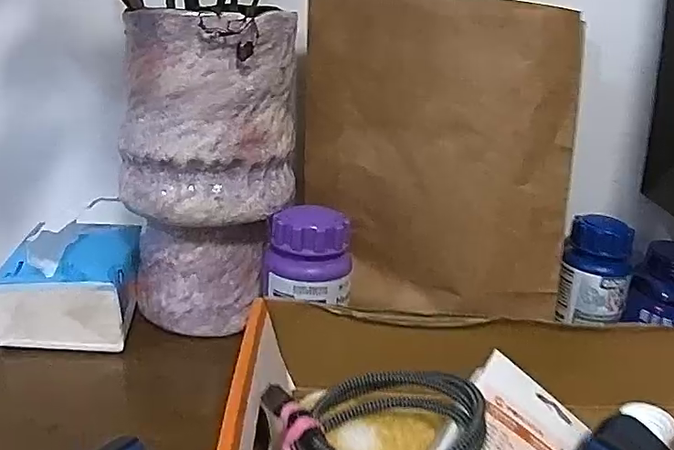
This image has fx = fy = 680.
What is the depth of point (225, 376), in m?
0.468
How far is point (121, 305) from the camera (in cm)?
46.9
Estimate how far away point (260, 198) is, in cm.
47.5
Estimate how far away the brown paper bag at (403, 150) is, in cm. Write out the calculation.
Real span ≈ 20.5 cm
Edges: (305, 146), (571, 159)
Span in the image = √((571 − 305)² + (159 − 146)²) = 266 px
Depth = focal length × real span / span in the image = 680 × 20.5 / 266 = 52.4 cm
